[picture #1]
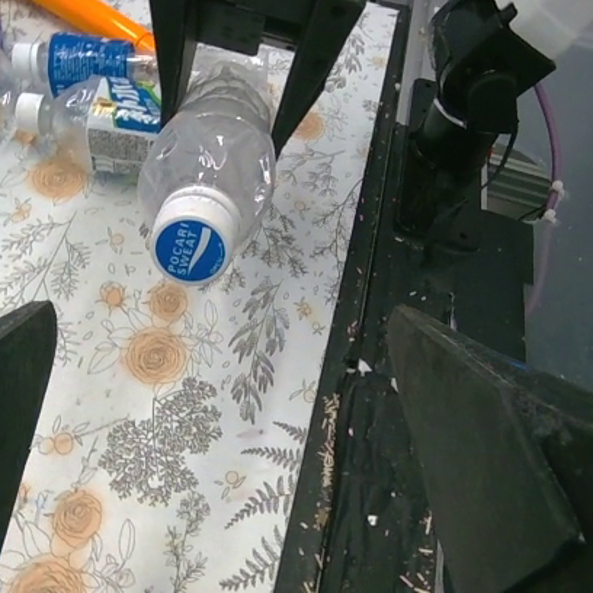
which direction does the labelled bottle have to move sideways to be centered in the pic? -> right
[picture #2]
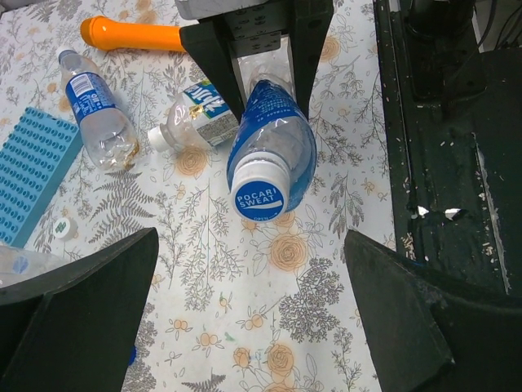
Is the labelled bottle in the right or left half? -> left
